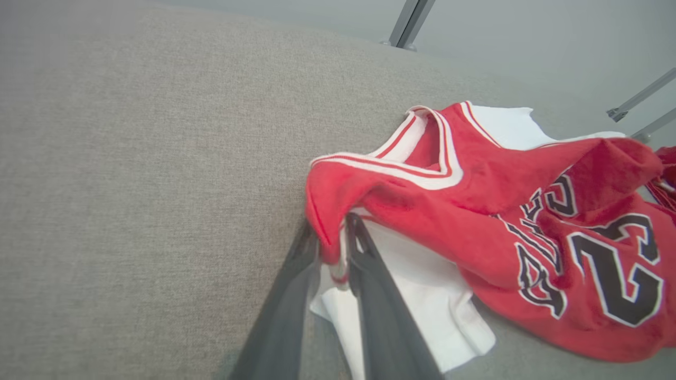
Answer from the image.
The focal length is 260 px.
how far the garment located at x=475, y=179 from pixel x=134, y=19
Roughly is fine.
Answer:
33 cm.
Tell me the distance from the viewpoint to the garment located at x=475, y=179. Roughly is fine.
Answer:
18 cm.
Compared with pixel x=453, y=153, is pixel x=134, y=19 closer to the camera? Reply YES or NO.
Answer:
NO.
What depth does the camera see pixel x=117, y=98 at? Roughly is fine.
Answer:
18 cm.
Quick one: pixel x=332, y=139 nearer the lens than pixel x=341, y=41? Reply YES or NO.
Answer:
YES.
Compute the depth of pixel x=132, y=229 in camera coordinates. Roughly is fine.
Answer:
14 cm.
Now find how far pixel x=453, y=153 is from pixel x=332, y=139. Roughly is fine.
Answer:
10 cm.
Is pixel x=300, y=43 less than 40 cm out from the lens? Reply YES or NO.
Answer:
YES.
